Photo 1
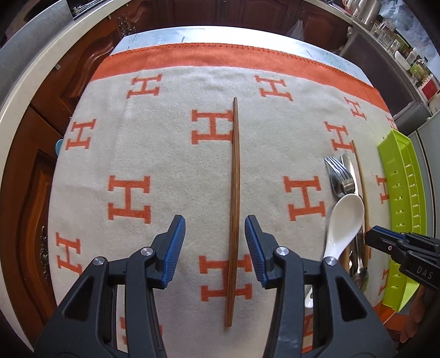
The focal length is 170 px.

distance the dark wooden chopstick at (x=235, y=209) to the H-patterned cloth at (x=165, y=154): 8.4 centimeters
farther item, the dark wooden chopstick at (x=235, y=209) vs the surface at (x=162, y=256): The dark wooden chopstick at (x=235, y=209)
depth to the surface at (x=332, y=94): 21.1 centimeters
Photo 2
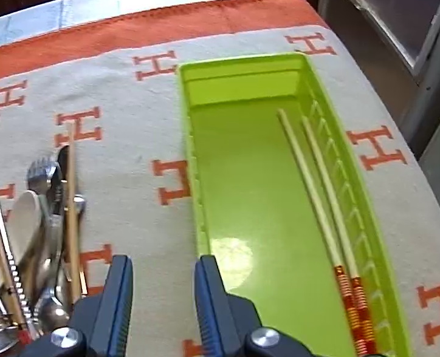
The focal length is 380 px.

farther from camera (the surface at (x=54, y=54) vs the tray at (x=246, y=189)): The surface at (x=54, y=54)
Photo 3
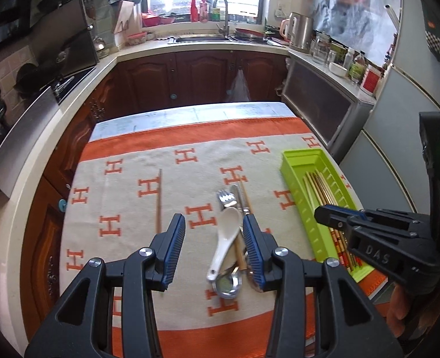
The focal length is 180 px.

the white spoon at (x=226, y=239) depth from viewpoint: 27.7 centimeters
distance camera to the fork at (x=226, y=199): 32.6 centimeters
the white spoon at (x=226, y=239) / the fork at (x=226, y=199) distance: 7.8 centimeters
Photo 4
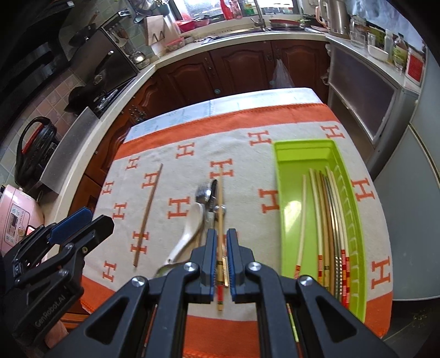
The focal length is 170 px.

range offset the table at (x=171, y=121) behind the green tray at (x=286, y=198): 22.8 centimeters
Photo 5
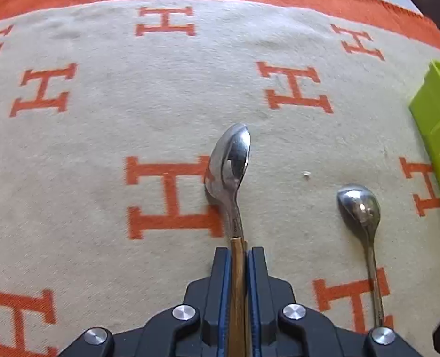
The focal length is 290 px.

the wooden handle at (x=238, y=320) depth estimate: 10.9 centimeters
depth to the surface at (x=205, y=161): 15.5 centimeters
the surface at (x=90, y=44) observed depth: 18.6 centimeters
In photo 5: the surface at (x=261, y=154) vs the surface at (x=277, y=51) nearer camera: The surface at (x=261, y=154)
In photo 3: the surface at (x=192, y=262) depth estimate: 25.8 centimeters
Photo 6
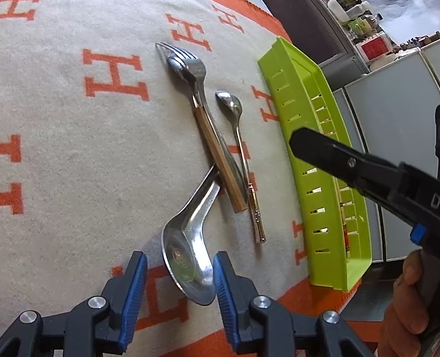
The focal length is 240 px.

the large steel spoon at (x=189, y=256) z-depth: 13.2 centimeters
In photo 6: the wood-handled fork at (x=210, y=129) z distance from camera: 17.5 centimeters
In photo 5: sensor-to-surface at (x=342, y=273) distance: 13.6 centimeters
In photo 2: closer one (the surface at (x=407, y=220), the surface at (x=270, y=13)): The surface at (x=407, y=220)
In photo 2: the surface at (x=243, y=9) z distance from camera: 43.6 centimeters
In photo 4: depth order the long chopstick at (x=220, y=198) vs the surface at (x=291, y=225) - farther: The long chopstick at (x=220, y=198)
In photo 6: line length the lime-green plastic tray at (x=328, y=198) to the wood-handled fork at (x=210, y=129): 13.3 centimeters
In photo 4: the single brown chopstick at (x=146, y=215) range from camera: 32.7 centimeters
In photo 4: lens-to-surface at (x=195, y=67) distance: 82.7 centimeters
